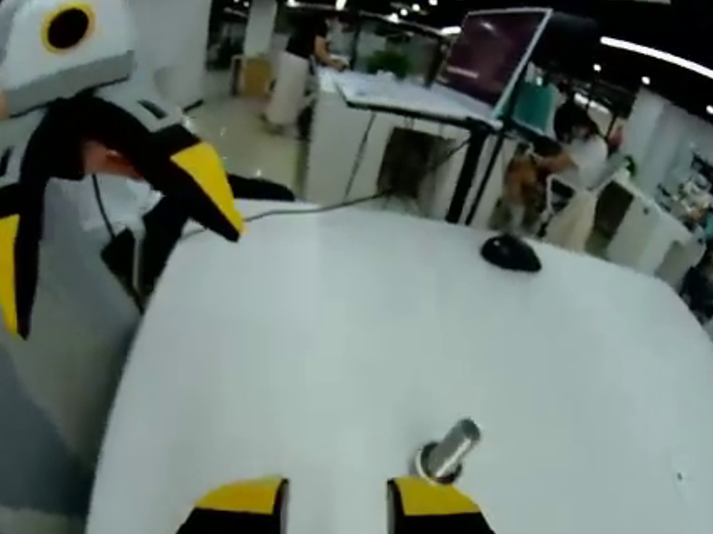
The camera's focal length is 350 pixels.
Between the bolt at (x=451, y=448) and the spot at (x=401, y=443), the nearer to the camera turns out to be the bolt at (x=451, y=448).
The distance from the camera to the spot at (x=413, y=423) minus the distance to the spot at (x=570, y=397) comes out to -2 in.
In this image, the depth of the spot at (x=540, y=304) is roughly 17 in.
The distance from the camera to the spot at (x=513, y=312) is 16 in.
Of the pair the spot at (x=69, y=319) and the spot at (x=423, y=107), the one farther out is the spot at (x=423, y=107).
